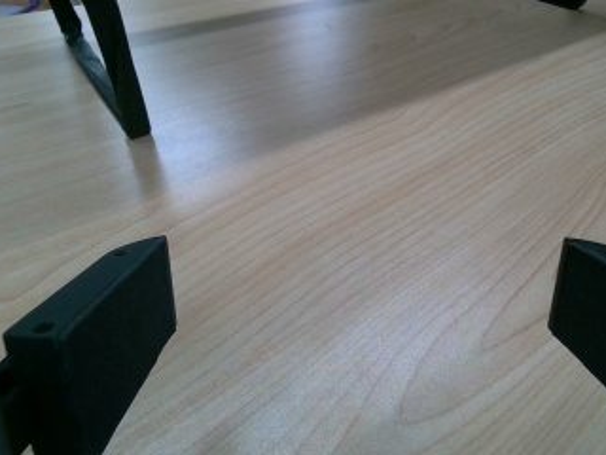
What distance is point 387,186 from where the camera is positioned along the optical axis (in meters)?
0.24

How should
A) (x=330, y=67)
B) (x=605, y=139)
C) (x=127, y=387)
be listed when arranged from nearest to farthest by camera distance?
(x=127, y=387) → (x=605, y=139) → (x=330, y=67)

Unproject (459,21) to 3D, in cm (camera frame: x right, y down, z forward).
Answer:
(17.6, -23.2, 45.2)

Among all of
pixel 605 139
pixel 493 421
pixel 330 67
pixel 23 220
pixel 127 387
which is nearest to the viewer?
pixel 127 387

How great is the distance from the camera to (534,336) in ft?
0.55

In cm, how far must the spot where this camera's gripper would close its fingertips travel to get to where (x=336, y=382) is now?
7.0

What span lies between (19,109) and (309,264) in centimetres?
26.7

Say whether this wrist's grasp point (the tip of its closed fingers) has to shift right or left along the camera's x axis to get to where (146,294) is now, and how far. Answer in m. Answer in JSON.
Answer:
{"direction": "left", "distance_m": 0.047}

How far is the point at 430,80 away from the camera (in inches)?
13.55

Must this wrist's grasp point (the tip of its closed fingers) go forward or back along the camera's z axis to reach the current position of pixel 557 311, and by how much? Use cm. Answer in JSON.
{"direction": "back", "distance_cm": 2.1}

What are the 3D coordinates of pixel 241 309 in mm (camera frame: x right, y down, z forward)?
(-27, 36, 183)

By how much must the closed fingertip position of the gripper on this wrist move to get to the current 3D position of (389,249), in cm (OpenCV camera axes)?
(2.8, 0.5, 9.5)

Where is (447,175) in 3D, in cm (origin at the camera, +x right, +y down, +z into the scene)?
(9.0, -3.2, 25.0)

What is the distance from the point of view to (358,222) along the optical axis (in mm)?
221

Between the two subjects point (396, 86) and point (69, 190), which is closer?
point (69, 190)

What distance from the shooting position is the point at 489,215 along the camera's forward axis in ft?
0.73

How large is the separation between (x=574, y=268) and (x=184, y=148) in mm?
242

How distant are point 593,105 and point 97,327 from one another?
376mm

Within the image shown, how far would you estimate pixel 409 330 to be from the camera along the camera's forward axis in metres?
0.17

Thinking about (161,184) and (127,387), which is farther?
(161,184)

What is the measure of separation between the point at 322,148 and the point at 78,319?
0.22 meters

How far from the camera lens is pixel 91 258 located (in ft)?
0.67

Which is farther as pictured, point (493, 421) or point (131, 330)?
point (493, 421)

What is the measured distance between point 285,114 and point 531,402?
0.779 ft

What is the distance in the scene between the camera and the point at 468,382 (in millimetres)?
156

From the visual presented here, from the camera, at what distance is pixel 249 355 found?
0.17m

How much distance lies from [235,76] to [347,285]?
0.24 metres
